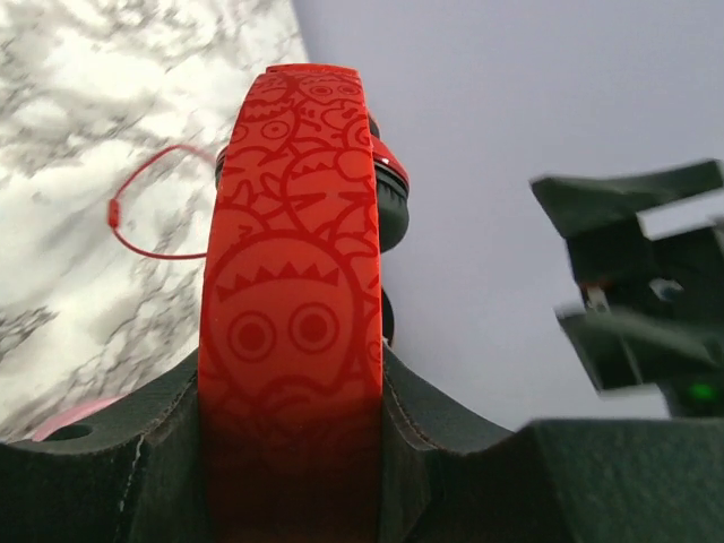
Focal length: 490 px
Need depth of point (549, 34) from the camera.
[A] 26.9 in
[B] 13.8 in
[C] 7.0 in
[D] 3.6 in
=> A
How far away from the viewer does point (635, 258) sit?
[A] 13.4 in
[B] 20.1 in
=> A
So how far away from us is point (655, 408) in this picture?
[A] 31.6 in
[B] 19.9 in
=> A
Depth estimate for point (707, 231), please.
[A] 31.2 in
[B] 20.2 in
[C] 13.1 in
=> C
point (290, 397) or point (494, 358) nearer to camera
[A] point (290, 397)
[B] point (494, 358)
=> A
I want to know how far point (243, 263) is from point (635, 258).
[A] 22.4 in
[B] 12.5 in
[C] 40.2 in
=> B
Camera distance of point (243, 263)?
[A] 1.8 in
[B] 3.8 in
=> B
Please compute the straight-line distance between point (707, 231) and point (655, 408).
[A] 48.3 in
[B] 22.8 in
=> B
